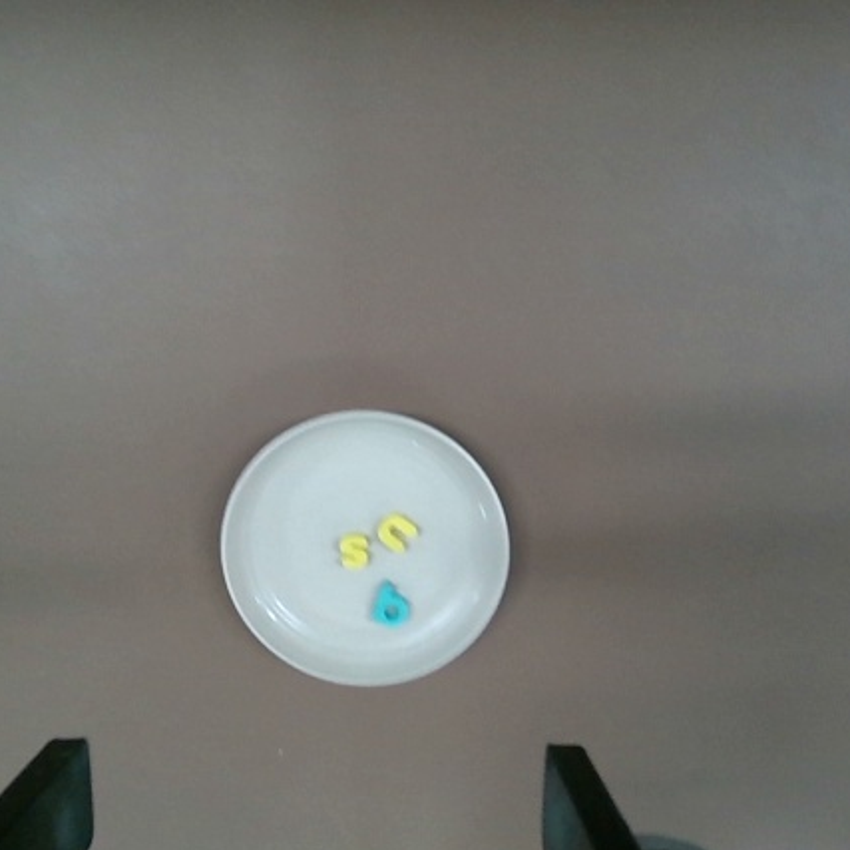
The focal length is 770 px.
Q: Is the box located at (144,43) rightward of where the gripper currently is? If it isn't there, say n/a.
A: n/a
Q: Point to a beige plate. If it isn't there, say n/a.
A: (281,598)
